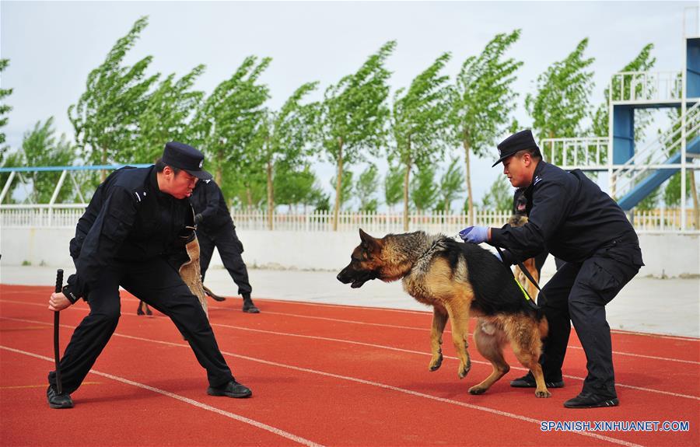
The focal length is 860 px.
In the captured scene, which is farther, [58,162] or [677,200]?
[58,162]

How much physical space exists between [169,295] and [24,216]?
88.9ft

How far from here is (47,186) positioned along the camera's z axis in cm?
5228

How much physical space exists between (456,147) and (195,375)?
2412 cm

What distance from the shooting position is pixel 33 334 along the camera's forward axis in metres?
11.0

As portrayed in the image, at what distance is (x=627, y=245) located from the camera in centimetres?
662

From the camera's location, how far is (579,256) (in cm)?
681

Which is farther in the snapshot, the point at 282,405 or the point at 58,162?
the point at 58,162

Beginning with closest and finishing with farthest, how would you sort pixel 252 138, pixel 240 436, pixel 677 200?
pixel 240 436 < pixel 252 138 < pixel 677 200

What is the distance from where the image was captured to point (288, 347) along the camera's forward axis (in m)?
9.88

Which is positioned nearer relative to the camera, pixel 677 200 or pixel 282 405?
pixel 282 405

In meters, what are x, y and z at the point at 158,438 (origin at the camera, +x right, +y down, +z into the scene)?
(-1.23, 1.38, 5.49)

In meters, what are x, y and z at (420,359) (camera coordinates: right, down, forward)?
(0.73, 1.41, 8.91)

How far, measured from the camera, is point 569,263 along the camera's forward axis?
7.14 m

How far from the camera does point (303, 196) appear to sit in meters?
54.2

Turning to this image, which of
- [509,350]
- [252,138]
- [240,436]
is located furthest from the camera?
[252,138]

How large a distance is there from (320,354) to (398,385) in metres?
2.06

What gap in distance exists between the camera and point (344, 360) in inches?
347

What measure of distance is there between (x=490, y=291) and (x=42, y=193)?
50350 millimetres

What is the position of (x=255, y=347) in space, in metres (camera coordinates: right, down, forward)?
(-1.08, 1.42, 9.81)

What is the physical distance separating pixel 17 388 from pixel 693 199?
36.1 m

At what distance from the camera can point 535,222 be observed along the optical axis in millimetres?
6395

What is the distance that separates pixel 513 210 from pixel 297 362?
481 cm
